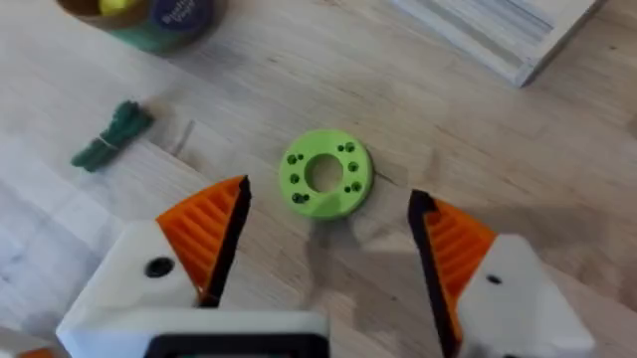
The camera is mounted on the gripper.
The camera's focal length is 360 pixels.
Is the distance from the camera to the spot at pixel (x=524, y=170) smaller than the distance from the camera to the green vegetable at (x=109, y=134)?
yep
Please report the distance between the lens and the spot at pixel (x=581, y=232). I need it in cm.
30.6 centimeters
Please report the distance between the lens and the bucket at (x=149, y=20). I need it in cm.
35.6 centimeters
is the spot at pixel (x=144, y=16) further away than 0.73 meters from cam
nope
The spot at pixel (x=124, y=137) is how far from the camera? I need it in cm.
41.5 centimeters
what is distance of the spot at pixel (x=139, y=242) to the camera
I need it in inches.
4.8 inches
